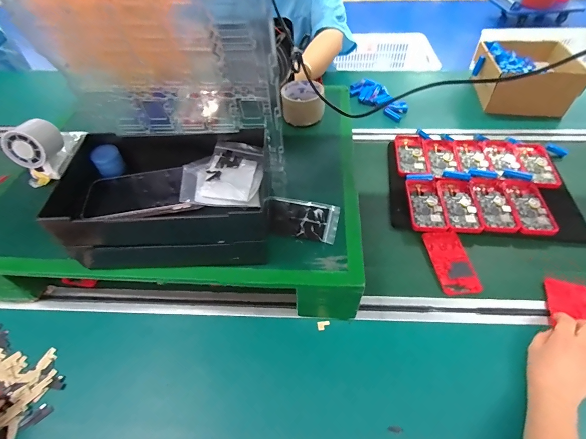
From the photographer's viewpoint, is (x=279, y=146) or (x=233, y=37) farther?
(x=279, y=146)

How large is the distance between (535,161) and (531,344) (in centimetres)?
40.8

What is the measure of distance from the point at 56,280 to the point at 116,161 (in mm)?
245

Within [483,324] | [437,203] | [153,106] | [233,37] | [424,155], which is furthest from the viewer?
[424,155]

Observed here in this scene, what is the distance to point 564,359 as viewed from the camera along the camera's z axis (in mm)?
426

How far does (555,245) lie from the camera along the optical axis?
586 mm

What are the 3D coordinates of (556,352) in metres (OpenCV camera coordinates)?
(0.343, 0.172, 0.435)

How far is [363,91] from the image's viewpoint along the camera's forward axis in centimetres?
88.7

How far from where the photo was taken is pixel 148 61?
0.39 metres

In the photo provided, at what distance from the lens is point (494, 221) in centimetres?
60.5

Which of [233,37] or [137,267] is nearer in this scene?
[233,37]

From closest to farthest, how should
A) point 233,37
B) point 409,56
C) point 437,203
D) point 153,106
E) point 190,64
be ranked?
1. point 233,37
2. point 190,64
3. point 153,106
4. point 437,203
5. point 409,56

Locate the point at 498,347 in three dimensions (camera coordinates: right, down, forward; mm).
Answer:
(301, 187, 490)

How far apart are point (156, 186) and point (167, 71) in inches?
8.51

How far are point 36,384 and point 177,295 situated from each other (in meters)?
0.22

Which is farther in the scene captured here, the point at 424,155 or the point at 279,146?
the point at 424,155

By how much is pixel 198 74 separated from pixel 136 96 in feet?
0.30

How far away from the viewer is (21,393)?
460 millimetres

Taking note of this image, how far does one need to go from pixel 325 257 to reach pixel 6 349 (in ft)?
1.62

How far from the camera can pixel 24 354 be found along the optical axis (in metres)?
0.49

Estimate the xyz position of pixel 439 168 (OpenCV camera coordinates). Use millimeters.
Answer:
(304, -107, 696)

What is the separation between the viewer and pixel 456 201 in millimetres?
640

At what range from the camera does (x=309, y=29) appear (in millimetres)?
931
